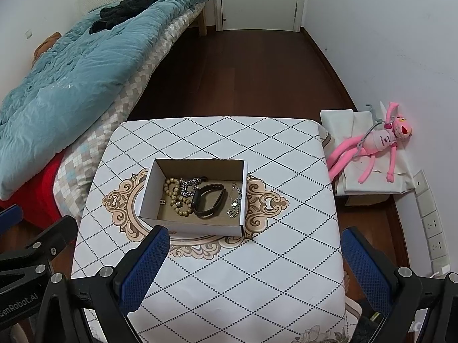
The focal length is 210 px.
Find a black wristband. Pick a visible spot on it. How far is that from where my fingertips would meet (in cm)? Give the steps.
Where the fingertips would meet: at (256, 225), depth ≈ 12.9 cm
Black wristband: at (201, 213), depth ≈ 35.9 cm
Ahead = object depth - fingertip depth = 35.9 - 12.9 = 23.0 cm
Right of the fingertips ≈ -9.7 cm
Down from the fingertips ≈ 4.5 cm
Total distance = sqrt(ahead^2 + right^2 + down^2) = sqrt(23.0^2 + (-9.7)^2 + 4.5^2) = 25.4 cm
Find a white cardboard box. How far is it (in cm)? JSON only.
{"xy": [225, 173], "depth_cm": 39.2}
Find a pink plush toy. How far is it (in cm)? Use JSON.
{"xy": [376, 141], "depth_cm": 73.1}
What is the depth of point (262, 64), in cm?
145.9
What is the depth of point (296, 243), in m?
0.352
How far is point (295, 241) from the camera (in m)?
0.354
